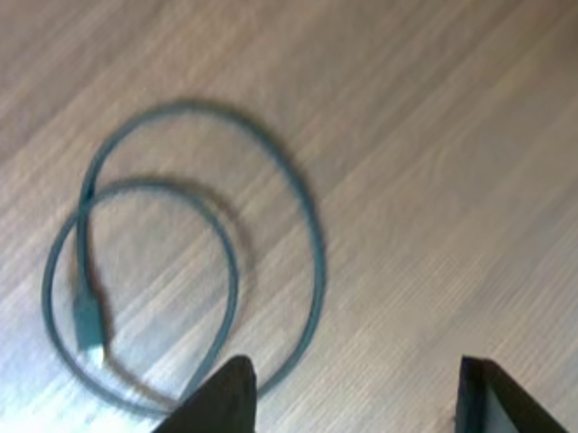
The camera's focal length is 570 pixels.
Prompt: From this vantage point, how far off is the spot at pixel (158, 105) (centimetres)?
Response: 27.5 cm.

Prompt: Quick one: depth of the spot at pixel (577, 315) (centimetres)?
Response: 24.9 cm.

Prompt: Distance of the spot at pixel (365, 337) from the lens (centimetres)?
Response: 26.5 cm.

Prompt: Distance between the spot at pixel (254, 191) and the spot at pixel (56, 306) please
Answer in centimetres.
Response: 10.8 cm.

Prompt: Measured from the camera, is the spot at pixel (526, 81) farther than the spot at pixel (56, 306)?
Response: No.

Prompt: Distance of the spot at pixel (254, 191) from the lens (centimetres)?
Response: 27.0 cm.

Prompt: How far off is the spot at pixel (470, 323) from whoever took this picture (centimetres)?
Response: 25.7 cm.

